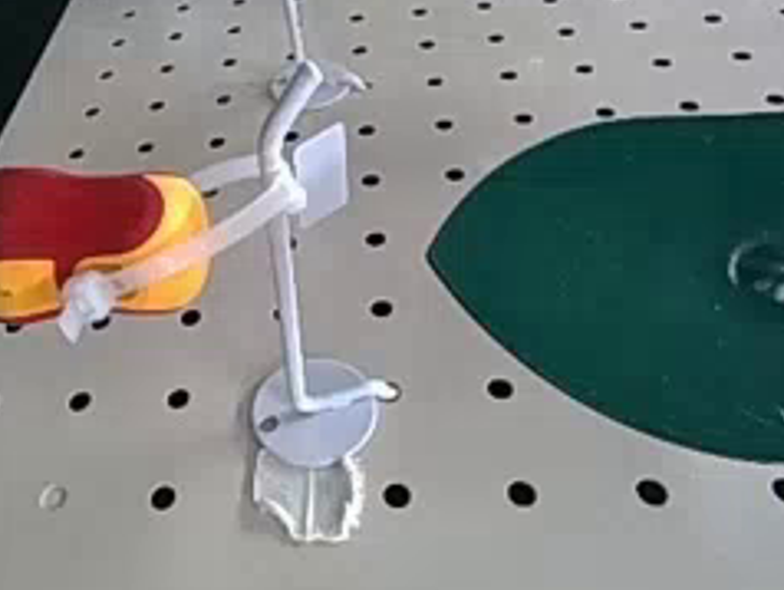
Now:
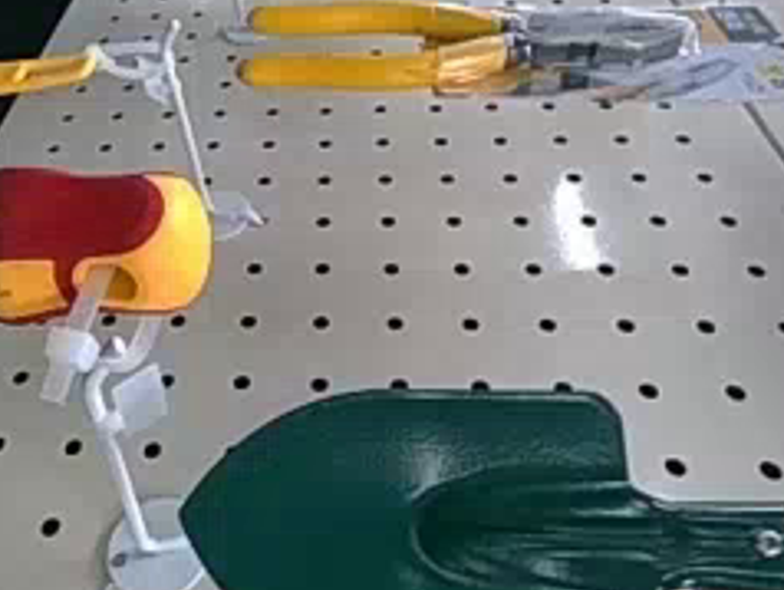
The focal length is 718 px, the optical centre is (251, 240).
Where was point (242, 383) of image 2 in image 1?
[376, 240]
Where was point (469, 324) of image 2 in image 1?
hidden
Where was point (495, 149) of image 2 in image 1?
[615, 0]
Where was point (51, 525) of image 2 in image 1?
[178, 397]
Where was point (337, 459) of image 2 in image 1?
[618, 188]
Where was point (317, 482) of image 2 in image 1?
[598, 215]
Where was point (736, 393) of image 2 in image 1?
out of view
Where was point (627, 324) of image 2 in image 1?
out of view
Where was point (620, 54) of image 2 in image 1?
out of view
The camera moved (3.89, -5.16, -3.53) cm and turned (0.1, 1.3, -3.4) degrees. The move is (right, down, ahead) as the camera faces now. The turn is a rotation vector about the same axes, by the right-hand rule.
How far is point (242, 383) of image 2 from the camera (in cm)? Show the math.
Same point in image 1: (376, 240)
Lens distortion: small
Corrected for the turn = (376, 240) rotated by (-0.1, -1.3, 3.4) degrees = (359, 248)
Shift in y = 248 - 383 = -135 px
Pixels from centre = 248 - 240 = 8 px
Depth = (focal length * move down - pixels from centre * move ahead) / shift = (718 * (-5.16) - 8 * (-3.53)) / (-135) = (-3704.88 - (-28.24)) / (-135) = -3676.64 / (-135) = 27.2 cm
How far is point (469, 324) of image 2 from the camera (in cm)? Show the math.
Same point in image 1: hidden, so can't triangulate
Depth: about 28.3 cm
